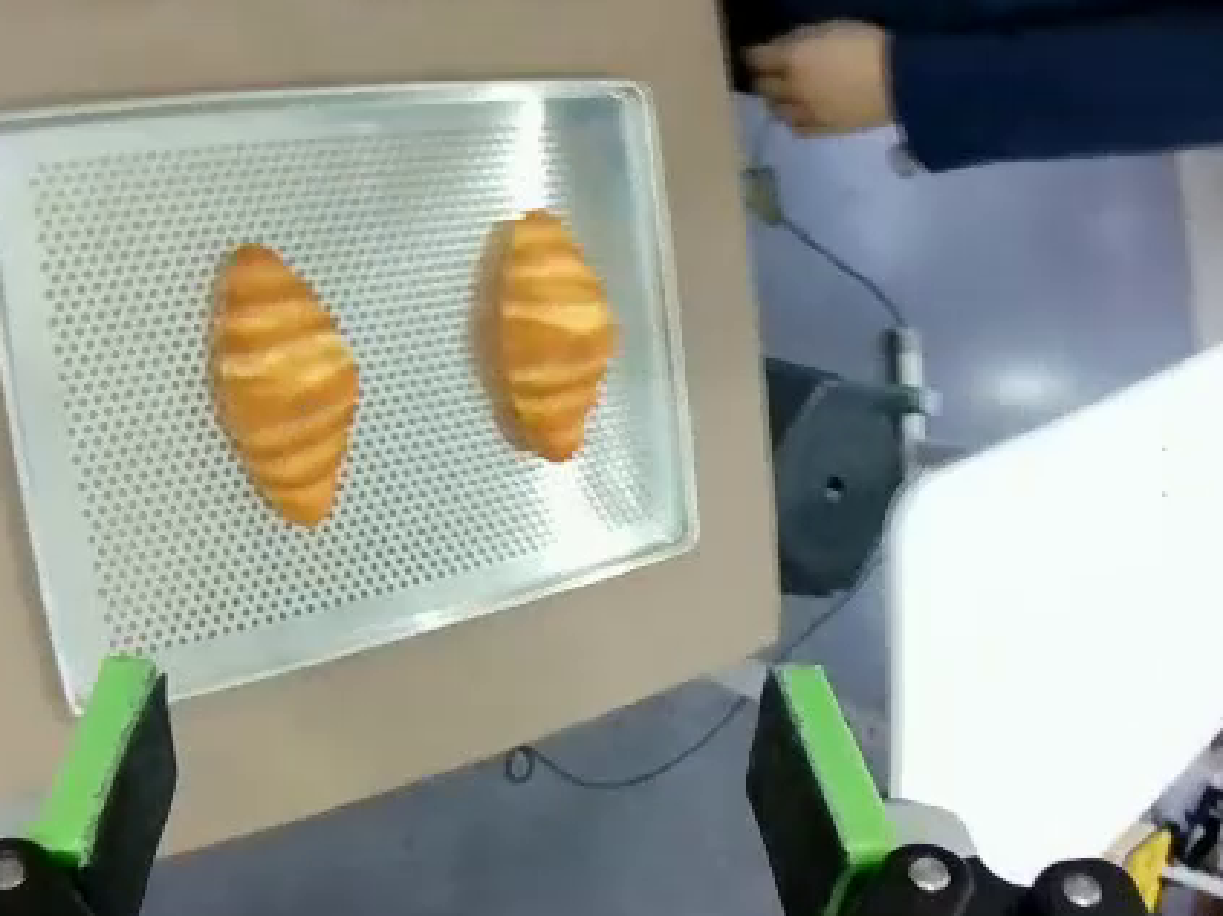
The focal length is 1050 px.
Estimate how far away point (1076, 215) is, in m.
2.460
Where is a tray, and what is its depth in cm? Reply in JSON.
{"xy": [117, 206], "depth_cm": 50.8}
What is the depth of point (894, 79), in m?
0.717
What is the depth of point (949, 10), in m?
0.684
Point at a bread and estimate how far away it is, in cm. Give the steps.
Pixel: (284, 374)
Endpoints: (284, 264), (284, 515)
Size in pixels = 515 - 264 = 251 px
Actual size ≈ 12.9 cm
Depth = focal length · actual size / size in pixels = 1050 · 12.9 / 251 = 54.0 cm
